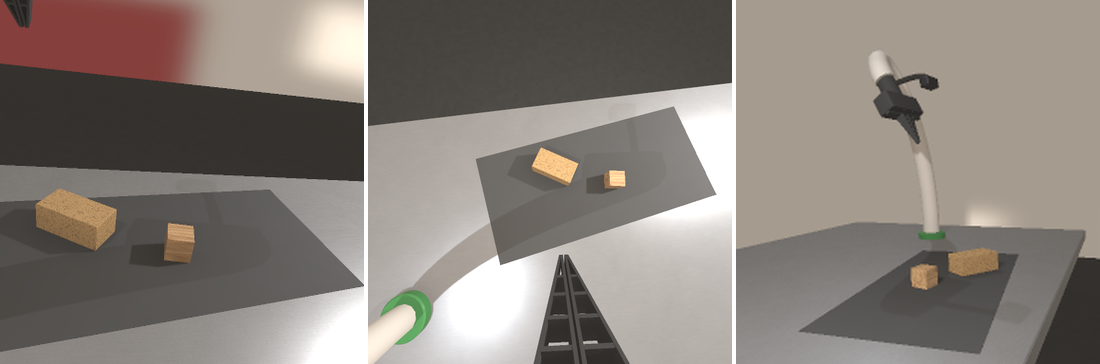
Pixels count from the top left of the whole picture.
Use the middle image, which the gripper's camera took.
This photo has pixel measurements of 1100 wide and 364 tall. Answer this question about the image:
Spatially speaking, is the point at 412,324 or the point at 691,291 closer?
the point at 412,324

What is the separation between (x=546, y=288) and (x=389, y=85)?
6.792 feet

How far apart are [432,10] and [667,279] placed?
2.666m

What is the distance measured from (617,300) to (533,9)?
2404mm

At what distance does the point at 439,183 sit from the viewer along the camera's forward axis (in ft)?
1.362

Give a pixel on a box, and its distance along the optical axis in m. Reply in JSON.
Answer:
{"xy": [554, 166], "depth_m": 0.392}

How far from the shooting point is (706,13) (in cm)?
177.8

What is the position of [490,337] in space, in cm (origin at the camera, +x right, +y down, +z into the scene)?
(-12.4, 32.3, 35.6)

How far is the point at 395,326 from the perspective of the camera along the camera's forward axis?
0.296 meters

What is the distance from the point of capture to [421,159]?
425mm

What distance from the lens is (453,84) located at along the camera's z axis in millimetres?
1507

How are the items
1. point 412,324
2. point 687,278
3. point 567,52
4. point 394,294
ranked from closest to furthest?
point 412,324
point 394,294
point 687,278
point 567,52

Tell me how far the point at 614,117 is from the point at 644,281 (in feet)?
1.348

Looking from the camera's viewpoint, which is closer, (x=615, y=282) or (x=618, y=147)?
(x=615, y=282)

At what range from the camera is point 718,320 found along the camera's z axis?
37.8 cm

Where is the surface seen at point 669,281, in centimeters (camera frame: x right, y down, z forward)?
(27.2, 22.7, 39.0)

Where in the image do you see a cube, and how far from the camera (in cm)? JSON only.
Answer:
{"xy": [614, 179], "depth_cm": 39.5}

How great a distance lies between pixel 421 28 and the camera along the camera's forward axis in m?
1.610

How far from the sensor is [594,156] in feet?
1.453
